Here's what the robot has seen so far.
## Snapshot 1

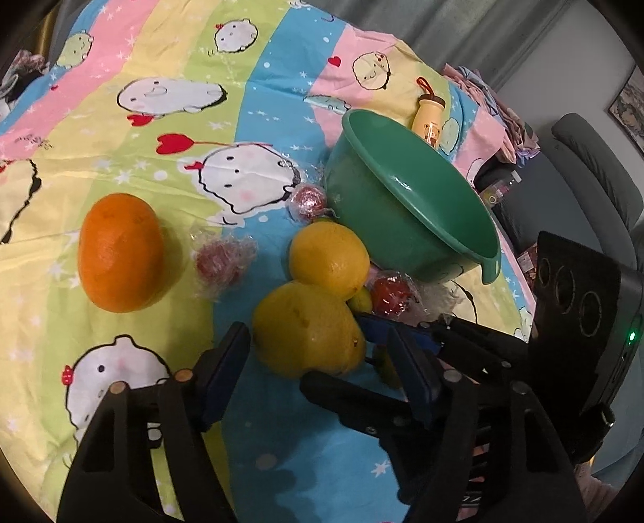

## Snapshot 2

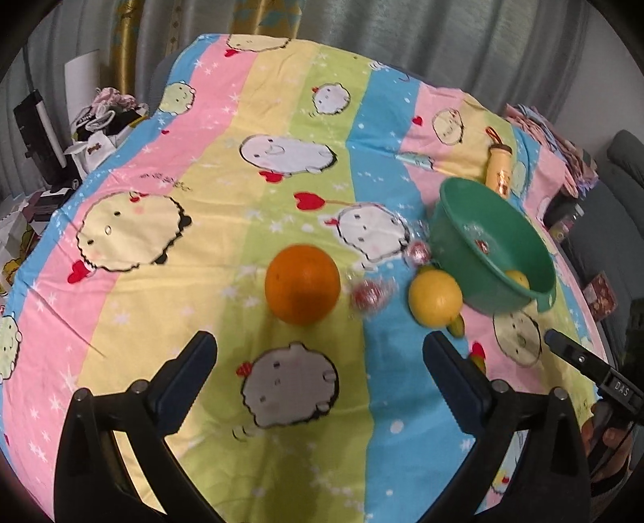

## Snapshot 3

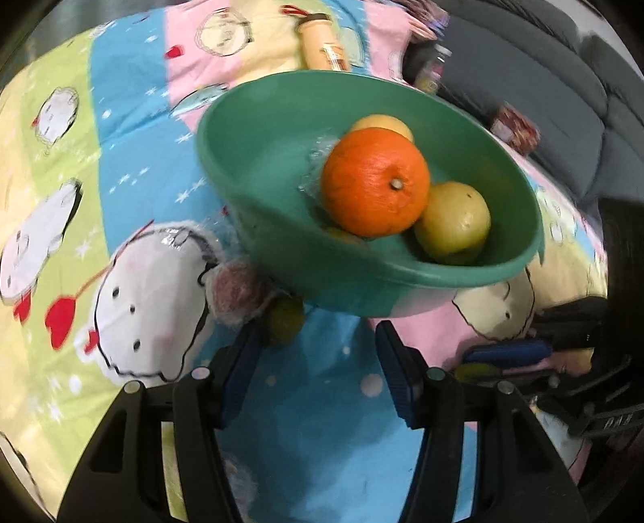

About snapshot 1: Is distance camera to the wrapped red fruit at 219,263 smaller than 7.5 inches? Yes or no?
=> yes
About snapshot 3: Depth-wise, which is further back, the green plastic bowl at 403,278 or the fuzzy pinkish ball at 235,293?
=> the fuzzy pinkish ball
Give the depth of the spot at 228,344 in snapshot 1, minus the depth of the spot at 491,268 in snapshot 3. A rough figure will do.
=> 1 inch
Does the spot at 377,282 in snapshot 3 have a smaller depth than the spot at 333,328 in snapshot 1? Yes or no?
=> yes
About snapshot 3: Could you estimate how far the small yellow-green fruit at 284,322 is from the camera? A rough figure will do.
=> 5 inches
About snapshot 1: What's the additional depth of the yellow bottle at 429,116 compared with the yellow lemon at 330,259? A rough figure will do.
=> 11 inches
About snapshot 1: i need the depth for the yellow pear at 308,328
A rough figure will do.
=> 4 inches
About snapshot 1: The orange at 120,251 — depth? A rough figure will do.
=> 3 inches
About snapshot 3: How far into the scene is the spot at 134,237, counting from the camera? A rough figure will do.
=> 6 inches
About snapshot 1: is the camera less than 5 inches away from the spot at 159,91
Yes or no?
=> no
